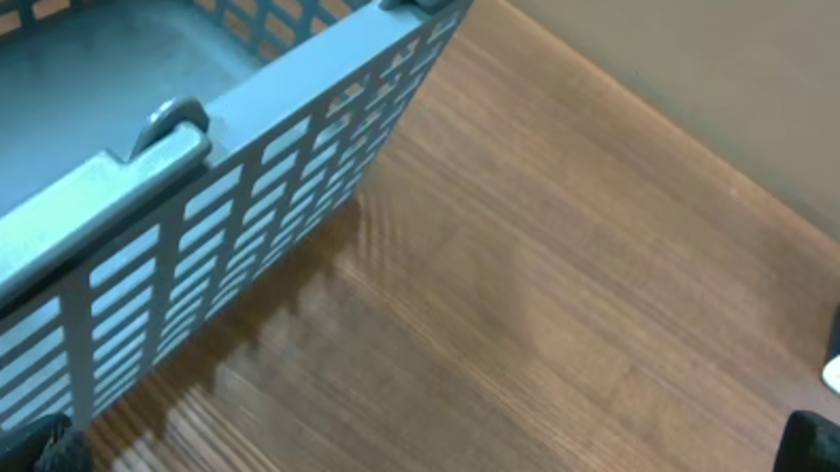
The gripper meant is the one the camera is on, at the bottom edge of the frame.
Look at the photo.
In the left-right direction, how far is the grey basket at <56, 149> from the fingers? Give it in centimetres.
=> 23.2 centimeters left.
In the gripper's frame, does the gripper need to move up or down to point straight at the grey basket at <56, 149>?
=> Down.
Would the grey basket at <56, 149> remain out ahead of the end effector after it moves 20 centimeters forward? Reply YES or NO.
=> YES.
